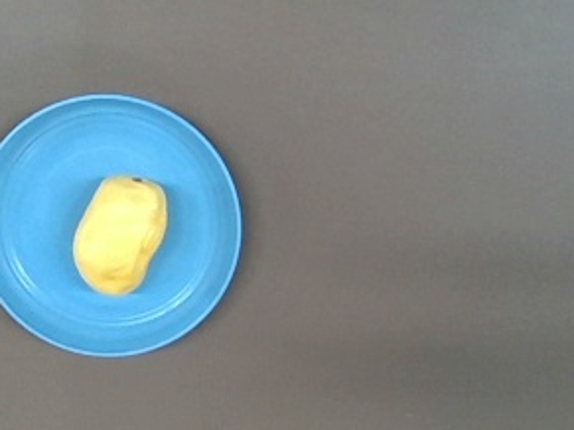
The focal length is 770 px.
### Would a computed width ratio of the yellow potato over the light-blue plate at (44, 174) above one be a mistake?
A. yes
B. no
A

### If the yellow potato slid sideways at a constant speed, which way, right or left, would get it out of the photo later?
A. right
B. left
A

### Does hugging the right side of the frame give more or less clearance from the light-blue plate at (44, 174) than hugging the left side?
A. less
B. more
B

